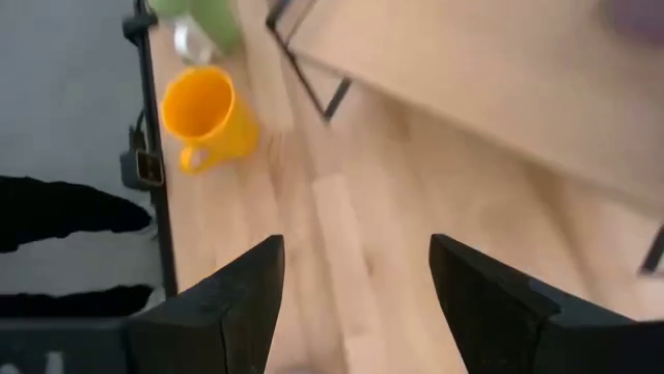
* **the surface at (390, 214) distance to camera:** 40.2 cm
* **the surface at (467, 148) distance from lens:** 40.3 cm
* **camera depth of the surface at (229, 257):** 42.4 cm
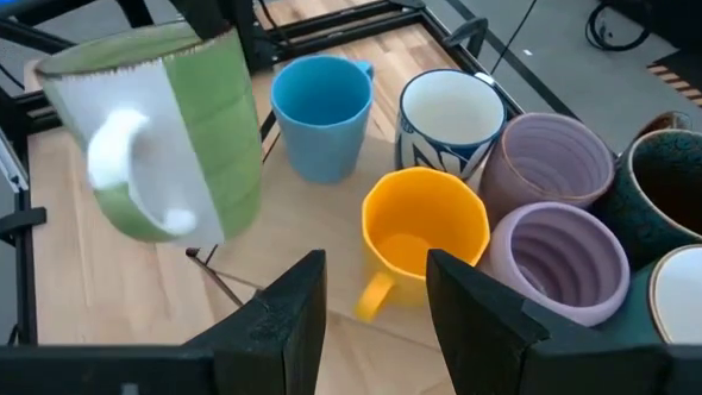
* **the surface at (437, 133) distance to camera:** 29.9 cm
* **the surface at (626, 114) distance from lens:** 184.5 cm
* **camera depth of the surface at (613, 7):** 214.4 cm
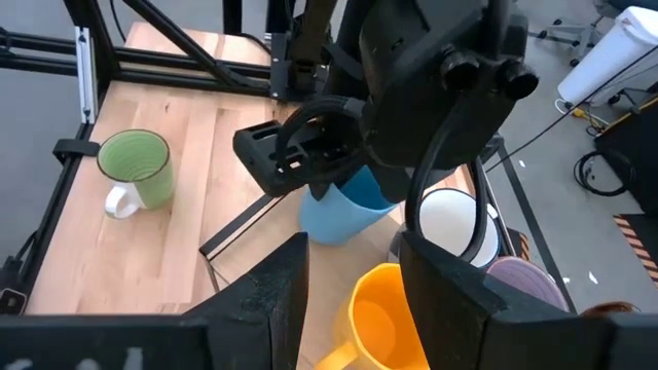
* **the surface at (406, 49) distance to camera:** 13.3 cm
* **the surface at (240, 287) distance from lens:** 6.8 cm
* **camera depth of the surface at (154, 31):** 72.0 cm
